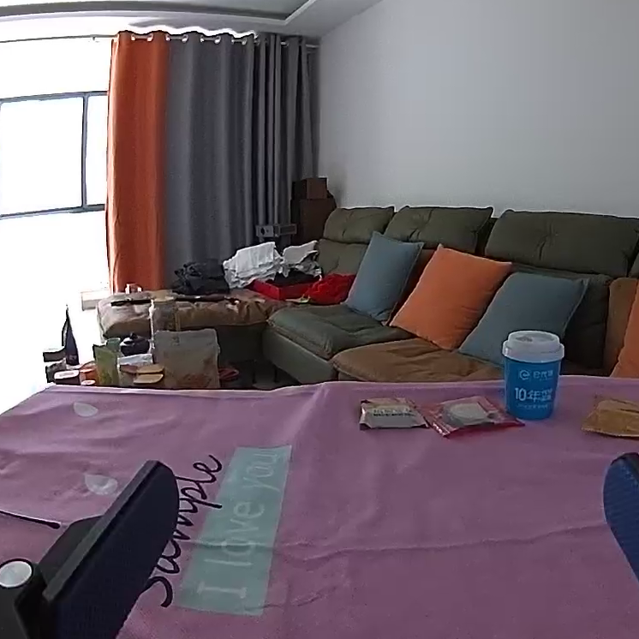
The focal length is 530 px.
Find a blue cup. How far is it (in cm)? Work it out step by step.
Pixel: (534, 354)
Opposite edges: (504, 376), (558, 376)
Size in pixels = 558 - 504 = 54 px
True size ≈ 5.2 cm
Depth = focal length * true size / size in pixels = 530 * 5.2 / 54 = 51.0 cm
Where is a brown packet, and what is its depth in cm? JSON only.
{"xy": [615, 415], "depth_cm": 45.4}
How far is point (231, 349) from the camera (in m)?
2.564
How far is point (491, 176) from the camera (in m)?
2.477
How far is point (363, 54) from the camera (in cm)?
339.9
